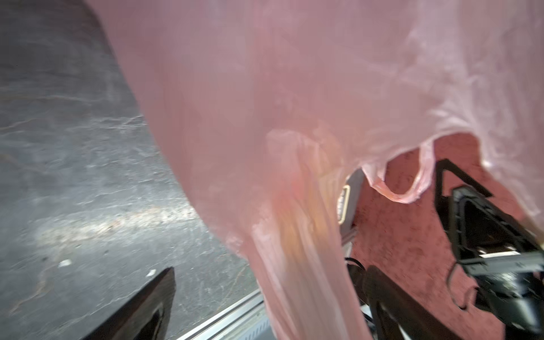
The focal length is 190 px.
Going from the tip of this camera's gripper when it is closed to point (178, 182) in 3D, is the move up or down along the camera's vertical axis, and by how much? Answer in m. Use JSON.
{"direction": "up", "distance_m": 0.036}

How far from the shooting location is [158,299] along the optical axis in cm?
8.1

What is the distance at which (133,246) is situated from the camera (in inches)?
8.12

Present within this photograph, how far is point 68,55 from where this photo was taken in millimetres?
142

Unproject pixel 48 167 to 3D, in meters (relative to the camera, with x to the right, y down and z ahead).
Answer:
(-0.172, -0.001, 0.149)

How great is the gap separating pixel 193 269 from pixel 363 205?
0.735m

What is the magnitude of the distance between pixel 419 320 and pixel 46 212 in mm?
247

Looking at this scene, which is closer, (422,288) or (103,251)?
(103,251)

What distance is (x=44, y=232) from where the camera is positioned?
15.6 centimetres

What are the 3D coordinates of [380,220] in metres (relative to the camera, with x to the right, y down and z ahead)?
(0.441, 0.190, 0.761)

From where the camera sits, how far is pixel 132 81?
17.2 cm

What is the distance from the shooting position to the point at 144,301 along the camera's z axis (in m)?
0.073

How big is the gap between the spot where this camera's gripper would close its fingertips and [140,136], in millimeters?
175

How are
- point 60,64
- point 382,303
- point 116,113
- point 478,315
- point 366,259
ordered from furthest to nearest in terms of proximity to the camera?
point 366,259, point 478,315, point 116,113, point 60,64, point 382,303

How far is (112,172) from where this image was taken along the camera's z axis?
178 mm

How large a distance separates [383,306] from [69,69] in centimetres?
24.4

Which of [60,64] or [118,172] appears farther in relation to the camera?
[118,172]

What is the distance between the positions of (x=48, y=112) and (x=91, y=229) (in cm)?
9.9

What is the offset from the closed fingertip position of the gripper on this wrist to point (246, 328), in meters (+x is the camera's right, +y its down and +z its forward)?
(-0.048, 0.257, 0.301)

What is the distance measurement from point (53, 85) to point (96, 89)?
0.024m

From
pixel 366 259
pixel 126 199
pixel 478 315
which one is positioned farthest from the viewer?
pixel 366 259

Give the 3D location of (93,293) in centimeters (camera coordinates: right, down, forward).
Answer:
(-17.6, 11.6, 19.0)

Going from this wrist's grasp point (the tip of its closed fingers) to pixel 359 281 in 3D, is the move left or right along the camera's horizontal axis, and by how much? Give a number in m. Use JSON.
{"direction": "right", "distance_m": 0.230}

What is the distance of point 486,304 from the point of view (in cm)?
26.0

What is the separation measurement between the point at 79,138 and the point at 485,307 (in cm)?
50.6

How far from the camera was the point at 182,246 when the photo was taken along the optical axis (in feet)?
0.813

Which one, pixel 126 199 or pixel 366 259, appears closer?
pixel 126 199
